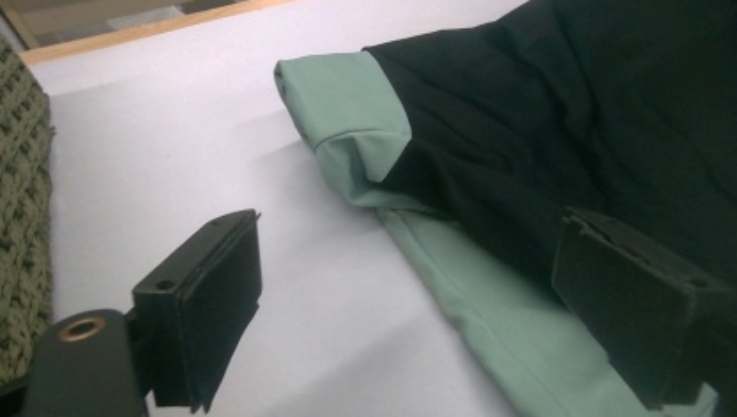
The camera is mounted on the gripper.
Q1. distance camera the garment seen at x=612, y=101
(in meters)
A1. ~0.222 meters.

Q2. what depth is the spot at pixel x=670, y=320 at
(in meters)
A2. ~0.065 meters.

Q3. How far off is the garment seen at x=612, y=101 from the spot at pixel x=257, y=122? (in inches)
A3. ~8.5 inches.

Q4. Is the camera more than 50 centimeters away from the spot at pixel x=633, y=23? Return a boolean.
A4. False

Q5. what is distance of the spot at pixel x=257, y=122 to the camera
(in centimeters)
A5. ~25.0 centimeters.

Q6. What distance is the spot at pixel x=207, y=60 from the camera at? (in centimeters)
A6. ~31.3 centimeters.

